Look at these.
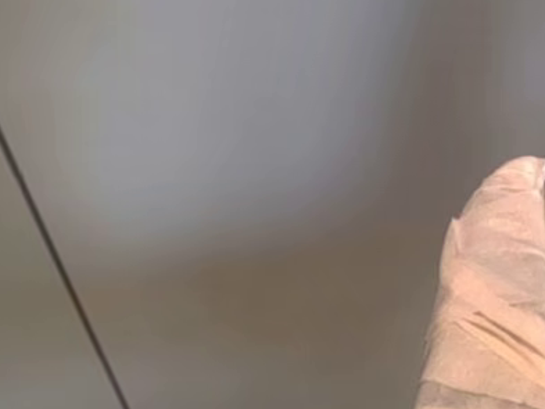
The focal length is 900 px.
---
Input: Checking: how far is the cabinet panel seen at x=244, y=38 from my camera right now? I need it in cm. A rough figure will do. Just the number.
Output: 56
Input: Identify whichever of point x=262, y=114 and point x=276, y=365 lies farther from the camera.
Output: point x=276, y=365
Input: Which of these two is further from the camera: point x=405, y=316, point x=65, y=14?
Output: point x=405, y=316
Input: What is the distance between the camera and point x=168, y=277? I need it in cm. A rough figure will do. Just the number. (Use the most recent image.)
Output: 67
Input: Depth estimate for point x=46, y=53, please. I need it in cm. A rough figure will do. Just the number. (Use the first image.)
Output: 55
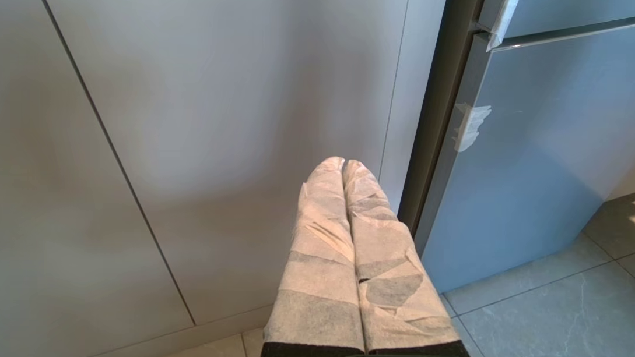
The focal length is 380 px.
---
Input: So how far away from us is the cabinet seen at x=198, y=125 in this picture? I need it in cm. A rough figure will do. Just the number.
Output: 55
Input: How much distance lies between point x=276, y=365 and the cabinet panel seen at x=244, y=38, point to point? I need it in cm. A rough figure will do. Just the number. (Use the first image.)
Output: 31
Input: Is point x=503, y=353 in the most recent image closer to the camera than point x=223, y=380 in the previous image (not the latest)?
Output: No.
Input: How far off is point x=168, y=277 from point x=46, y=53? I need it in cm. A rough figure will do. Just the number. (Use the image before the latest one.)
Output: 20
